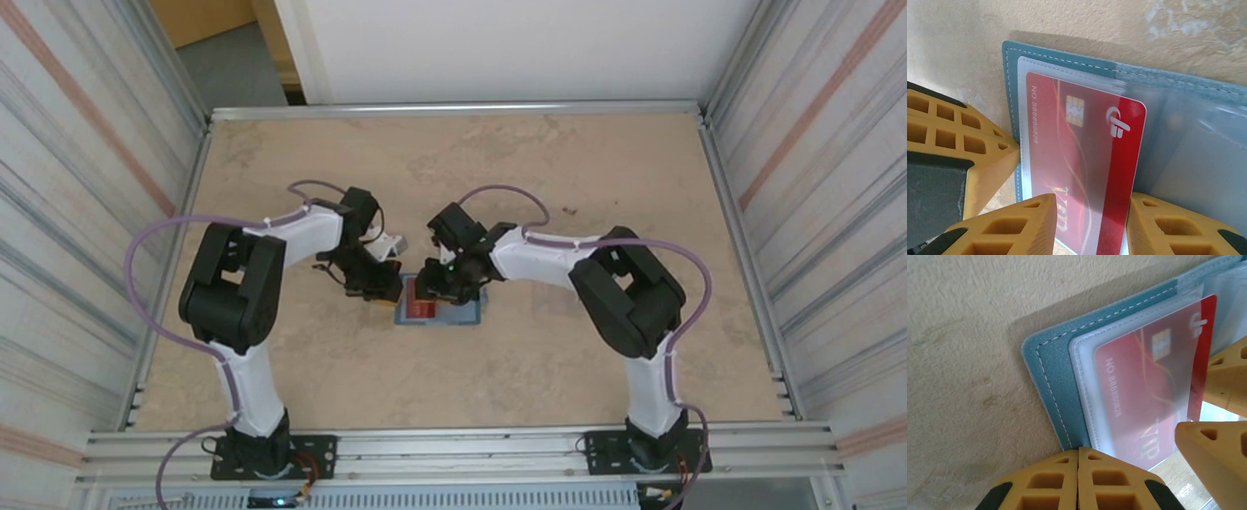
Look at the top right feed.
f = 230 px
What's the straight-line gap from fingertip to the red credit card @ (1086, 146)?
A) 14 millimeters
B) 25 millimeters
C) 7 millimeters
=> B
